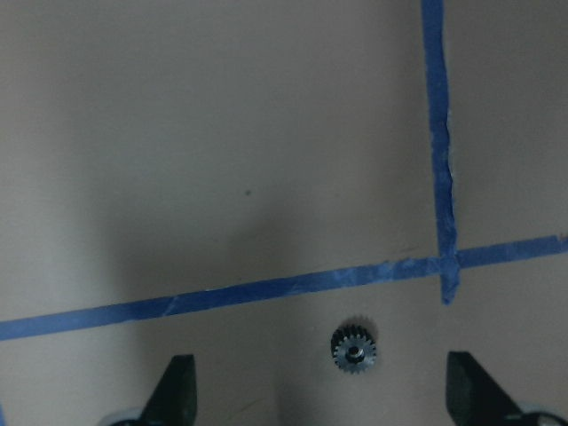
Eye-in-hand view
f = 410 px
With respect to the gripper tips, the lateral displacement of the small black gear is 2 centimetres right.
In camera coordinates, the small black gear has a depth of 21 centimetres.
